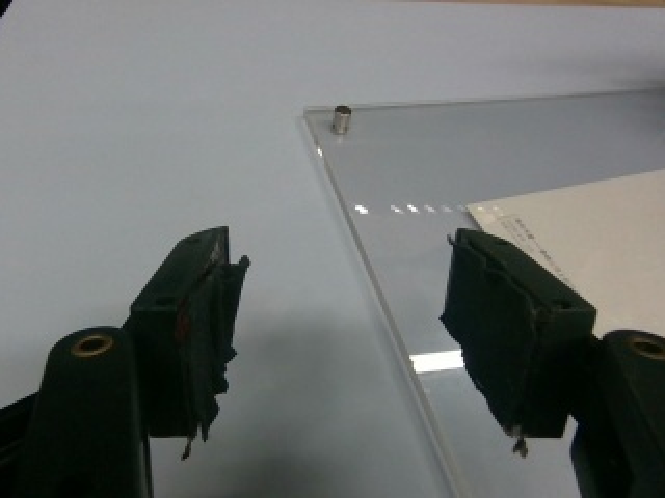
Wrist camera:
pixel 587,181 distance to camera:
8.8 in
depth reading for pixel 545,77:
11.3 in
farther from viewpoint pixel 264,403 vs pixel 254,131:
pixel 254,131
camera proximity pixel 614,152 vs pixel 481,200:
pixel 481,200
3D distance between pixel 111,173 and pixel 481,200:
6.3 in
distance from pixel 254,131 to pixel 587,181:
6.3 in
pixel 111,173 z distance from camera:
7.1 in
